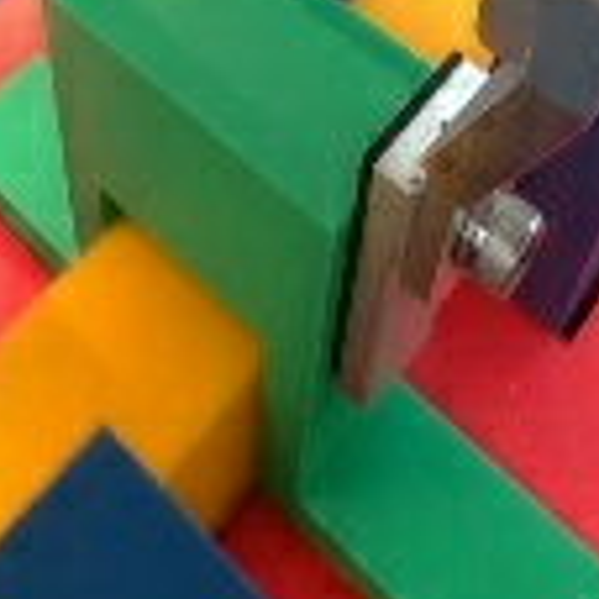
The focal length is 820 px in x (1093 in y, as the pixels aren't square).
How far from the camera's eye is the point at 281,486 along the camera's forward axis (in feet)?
0.508

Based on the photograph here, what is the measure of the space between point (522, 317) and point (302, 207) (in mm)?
91

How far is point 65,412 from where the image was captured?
12.4cm

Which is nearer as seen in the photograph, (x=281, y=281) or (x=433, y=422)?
(x=281, y=281)

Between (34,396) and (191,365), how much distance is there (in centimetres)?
2.6

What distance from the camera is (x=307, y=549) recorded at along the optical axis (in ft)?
0.515

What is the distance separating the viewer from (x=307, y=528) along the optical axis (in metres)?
0.156

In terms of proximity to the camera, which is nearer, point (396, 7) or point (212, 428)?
point (212, 428)

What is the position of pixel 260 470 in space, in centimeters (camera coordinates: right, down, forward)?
(-0.8, 2.5, 15.6)

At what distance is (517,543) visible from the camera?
0.155 meters

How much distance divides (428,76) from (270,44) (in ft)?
0.079

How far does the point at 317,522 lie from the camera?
152mm

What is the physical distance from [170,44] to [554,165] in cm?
8.3

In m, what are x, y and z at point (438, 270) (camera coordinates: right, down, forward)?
(0.018, -0.003, 0.114)

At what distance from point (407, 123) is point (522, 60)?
0.058ft

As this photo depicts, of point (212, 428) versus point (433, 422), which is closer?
point (212, 428)

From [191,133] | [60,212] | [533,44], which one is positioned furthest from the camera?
[60,212]

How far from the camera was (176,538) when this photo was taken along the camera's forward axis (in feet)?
0.307

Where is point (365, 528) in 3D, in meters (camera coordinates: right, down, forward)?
(0.012, 0.032, 0.152)

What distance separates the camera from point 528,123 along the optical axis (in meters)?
0.100

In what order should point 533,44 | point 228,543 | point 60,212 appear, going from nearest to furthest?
point 533,44
point 228,543
point 60,212

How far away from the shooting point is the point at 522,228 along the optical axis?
0.374 feet

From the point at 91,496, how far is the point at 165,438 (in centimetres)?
2.9
